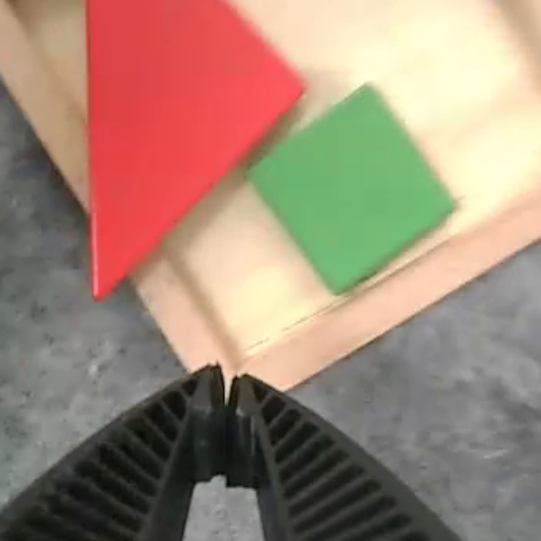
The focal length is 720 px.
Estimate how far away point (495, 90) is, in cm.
17.0
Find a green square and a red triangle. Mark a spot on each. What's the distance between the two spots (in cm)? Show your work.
Green square: pixel (350, 185), depth ≈ 15.9 cm
Red triangle: pixel (160, 71), depth ≈ 16.0 cm
Difference in the image plane ≈ 4.9 cm
Depth difference = 16.0 − 15.9 = 0.1 cm
Distance = √(difference in the image plane² + depth difference²) = √(4.9² + 0.1²) = 4.9 cm
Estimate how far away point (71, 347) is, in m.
0.174
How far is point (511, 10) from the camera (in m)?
0.168
